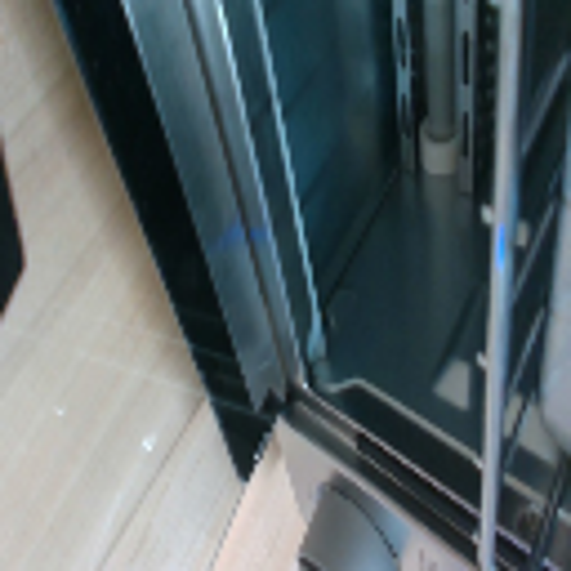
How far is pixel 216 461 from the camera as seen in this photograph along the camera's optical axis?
0.21 metres

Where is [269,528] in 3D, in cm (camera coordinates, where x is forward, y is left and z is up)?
(26.0, 0.8, -8.6)

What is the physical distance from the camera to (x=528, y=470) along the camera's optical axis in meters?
0.15

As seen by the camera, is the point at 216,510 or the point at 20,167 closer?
the point at 20,167

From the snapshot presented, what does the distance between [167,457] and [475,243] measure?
0.12 meters

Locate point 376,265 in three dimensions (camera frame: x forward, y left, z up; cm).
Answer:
(19.9, -3.3, 0.5)

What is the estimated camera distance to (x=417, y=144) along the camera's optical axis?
0.21 meters

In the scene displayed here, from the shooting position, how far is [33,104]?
121 millimetres

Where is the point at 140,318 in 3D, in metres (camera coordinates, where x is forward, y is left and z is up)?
(0.160, 0.042, -0.008)

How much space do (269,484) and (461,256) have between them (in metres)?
0.12

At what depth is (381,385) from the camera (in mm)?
178

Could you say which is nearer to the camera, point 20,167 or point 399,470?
point 20,167

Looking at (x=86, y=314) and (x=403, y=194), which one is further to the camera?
(x=403, y=194)

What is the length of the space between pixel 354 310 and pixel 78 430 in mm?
93

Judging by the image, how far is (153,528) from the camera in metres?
0.19

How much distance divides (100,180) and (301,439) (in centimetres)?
9.3

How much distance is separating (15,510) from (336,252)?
0.386ft

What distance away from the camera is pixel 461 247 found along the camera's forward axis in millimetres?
196

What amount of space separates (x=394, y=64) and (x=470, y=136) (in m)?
0.03

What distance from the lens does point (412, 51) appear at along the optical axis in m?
0.20

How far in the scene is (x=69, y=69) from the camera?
12.6 cm
